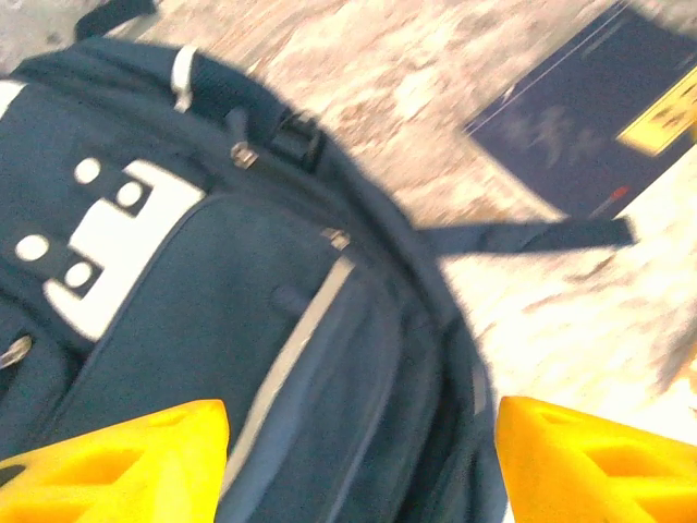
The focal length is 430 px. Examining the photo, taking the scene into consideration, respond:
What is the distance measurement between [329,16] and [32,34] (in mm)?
260

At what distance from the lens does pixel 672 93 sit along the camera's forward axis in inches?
12.66

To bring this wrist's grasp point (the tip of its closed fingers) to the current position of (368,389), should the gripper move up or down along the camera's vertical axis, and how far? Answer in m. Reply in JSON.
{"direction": "down", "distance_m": 0.032}

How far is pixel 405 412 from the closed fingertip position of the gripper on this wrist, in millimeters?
137

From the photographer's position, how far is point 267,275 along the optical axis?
243 millimetres

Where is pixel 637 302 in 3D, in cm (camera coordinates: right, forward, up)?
(19.9, 29.7, -2.8)

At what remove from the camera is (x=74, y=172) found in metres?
0.273

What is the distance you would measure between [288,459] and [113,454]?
0.167m

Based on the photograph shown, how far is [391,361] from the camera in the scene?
22.4 centimetres

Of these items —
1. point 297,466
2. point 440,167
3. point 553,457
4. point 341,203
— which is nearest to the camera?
point 553,457

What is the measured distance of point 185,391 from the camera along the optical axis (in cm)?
24.5

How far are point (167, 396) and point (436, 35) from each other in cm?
35.2

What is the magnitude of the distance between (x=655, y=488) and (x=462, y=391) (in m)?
0.164

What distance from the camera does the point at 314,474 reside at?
0.219 m

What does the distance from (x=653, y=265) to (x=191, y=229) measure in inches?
12.47

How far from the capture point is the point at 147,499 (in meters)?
0.061

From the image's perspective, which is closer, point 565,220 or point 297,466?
point 297,466

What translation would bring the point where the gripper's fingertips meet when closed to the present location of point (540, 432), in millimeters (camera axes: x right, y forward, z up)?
(30, -21, 6)

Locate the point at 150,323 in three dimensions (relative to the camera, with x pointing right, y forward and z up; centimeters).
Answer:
(-12.0, 25.1, -3.6)

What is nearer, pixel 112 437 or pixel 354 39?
pixel 112 437

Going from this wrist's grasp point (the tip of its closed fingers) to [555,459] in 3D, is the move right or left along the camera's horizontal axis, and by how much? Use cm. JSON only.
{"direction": "right", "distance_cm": 3.0}

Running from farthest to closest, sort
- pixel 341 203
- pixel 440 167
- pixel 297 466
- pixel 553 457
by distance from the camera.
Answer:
pixel 440 167 > pixel 341 203 > pixel 297 466 > pixel 553 457

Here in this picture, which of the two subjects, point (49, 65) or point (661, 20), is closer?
point (49, 65)

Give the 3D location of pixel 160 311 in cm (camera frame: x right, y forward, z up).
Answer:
(-11.4, 25.2, -2.9)

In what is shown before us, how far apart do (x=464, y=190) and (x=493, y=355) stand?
0.412 feet

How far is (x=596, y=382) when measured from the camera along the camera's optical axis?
284 millimetres

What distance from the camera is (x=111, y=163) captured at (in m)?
0.274
